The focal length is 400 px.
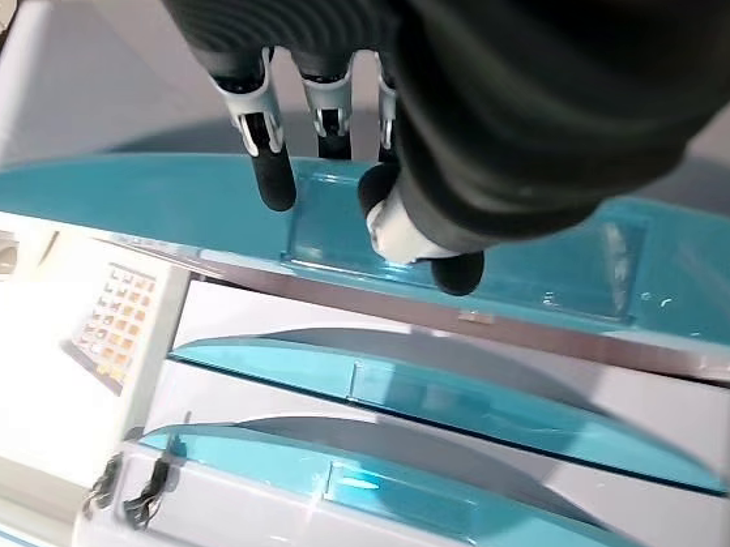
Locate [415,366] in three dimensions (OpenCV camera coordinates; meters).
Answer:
(0.036, 0.066, 0.279)

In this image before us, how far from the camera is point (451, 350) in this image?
11.18 inches

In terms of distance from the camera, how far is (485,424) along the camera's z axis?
262mm

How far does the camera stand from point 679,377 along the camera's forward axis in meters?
0.265

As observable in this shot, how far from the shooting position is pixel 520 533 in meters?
0.246

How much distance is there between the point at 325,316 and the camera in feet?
1.002

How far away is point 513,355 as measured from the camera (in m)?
0.277

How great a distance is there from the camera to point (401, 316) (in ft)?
0.964

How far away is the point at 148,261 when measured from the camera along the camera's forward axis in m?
0.454

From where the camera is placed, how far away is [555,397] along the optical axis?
10.49 inches
